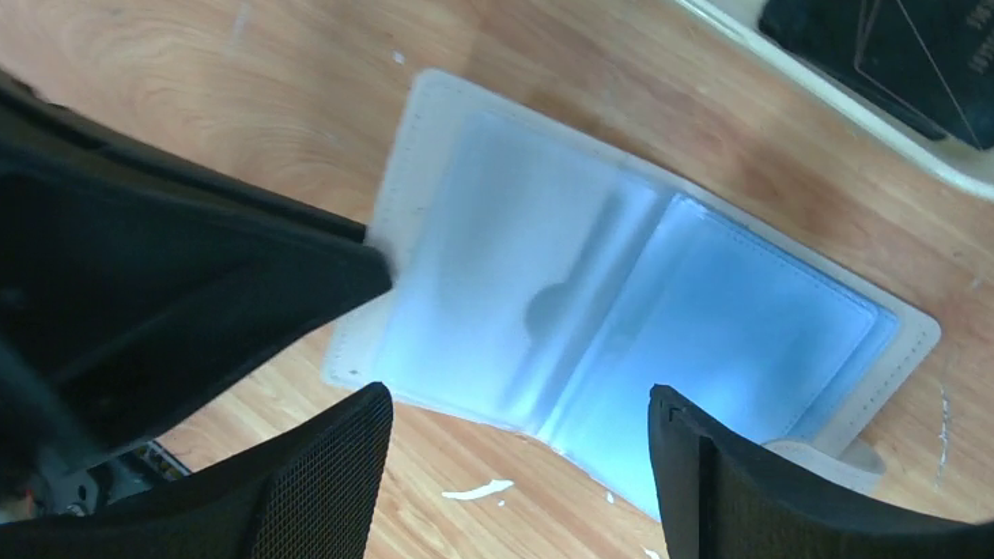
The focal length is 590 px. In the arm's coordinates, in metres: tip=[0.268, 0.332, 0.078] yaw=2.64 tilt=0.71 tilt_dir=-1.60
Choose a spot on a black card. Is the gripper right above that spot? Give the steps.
Black card: at (949, 61)
Spot straight below the gripper: (581, 347)
Error right in the picture ≈ 0.090 m
Error up in the picture ≈ 0.080 m
Picture right, in the arm's axes = (cos(yaw), sin(yaw)) = (cos(2.64), sin(2.64)) = (-0.877, 0.481)
Picture up, in the arm's axes = (-sin(yaw), cos(yaw)) = (-0.481, -0.877)
Move = error right × picture right + error up × picture up = 0.090 × (-0.877, 0.481) + 0.080 × (-0.481, -0.877) = (-0.117, -0.027) m
Target = tip + move = (0.268, 0.332) + (-0.117, -0.027) = (0.151, 0.305) m
Distance to move = √((-0.117)² + (-0.027)²) = 0.120 m
Lined up (within 0.02 m)? 0.120 ≥ 0.02, so no
